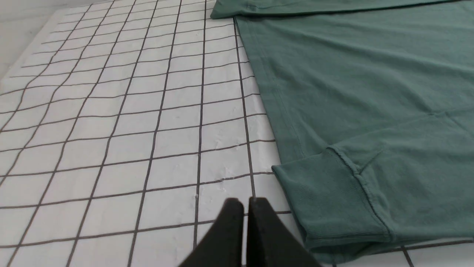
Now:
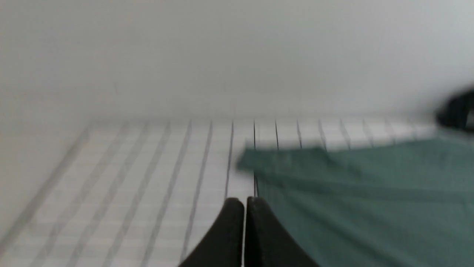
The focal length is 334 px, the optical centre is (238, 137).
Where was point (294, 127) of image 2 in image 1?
out of view
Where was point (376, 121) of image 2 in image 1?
out of view
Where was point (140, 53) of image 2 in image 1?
out of view
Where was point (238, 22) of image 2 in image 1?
out of view
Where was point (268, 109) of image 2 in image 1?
out of view
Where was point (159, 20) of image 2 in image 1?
out of view
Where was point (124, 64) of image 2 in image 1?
out of view
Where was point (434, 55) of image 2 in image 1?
out of view
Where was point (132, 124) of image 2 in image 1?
out of view
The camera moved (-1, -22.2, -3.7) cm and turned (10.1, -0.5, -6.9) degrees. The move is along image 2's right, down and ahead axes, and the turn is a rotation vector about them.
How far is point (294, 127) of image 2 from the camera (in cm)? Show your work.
Match in image 1: out of view, so can't triangulate
Estimated depth ≈ 64.8 cm
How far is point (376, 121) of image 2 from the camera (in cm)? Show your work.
Match in image 1: out of view, so can't triangulate
Estimated depth ≈ 66.1 cm
